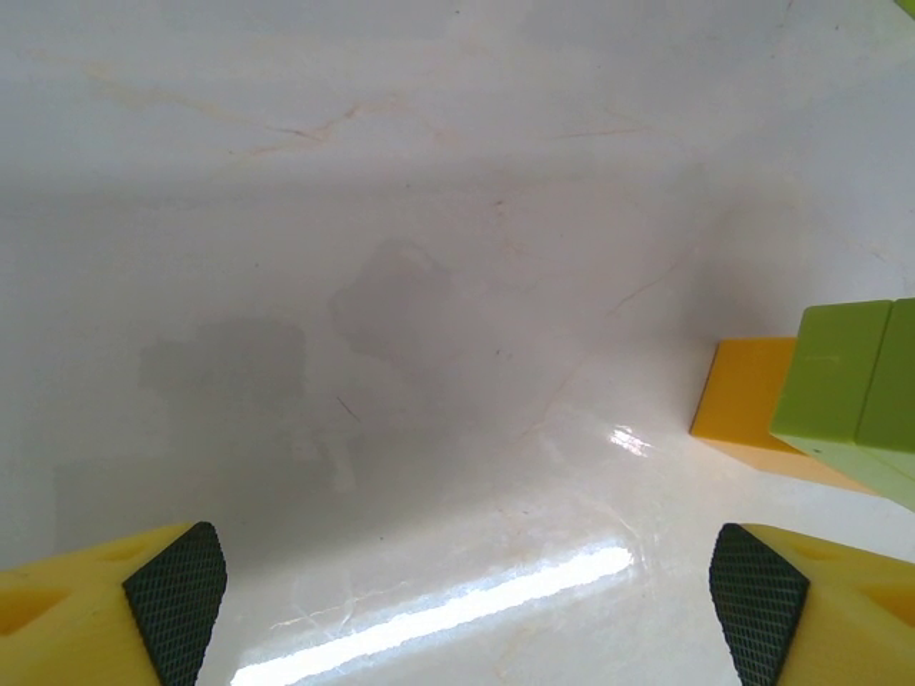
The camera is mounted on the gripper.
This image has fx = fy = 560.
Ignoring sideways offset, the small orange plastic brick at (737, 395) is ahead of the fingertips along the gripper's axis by 6.6 centimetres.
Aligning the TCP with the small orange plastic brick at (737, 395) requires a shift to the right.
